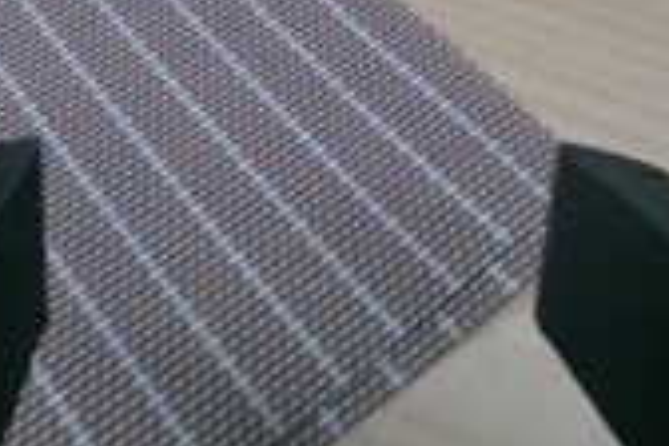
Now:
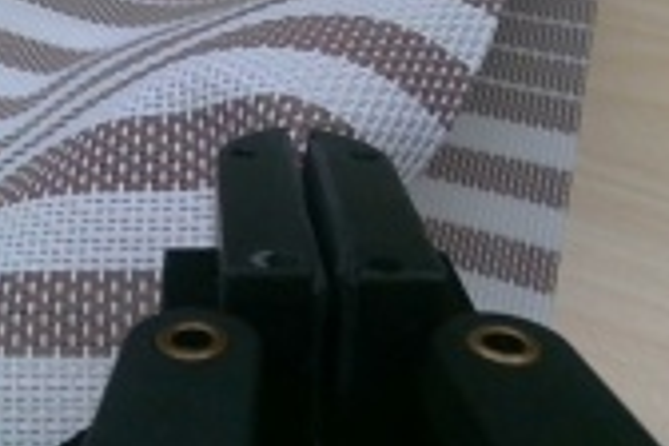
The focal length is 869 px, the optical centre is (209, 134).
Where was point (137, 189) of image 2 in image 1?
out of view
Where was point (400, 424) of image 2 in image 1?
on the gripper
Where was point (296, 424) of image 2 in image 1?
on the gripper
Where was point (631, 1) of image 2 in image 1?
out of view
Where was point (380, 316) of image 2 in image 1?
on the gripper
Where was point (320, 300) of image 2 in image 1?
on the gripper
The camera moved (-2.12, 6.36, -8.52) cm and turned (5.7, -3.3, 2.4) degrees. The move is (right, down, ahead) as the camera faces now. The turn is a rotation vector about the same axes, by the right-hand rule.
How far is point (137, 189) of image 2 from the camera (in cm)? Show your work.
Same point in image 1: out of view, so can't triangulate
Depth ~ 14.6 cm
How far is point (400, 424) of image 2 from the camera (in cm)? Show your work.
Same point in image 1: it moves with the camera, so can't triangulate
Depth ~ 7.4 cm
